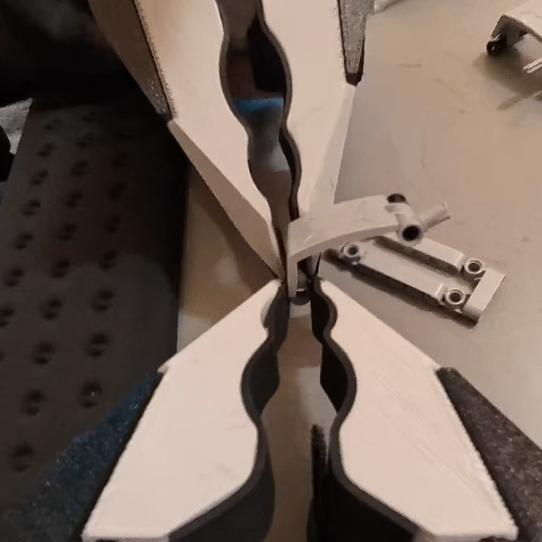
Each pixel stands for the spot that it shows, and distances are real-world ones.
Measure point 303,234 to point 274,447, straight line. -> They're about 0.082 meters apart.
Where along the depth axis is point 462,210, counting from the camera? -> Around 0.200 meters.
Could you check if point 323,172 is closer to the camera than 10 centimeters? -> no
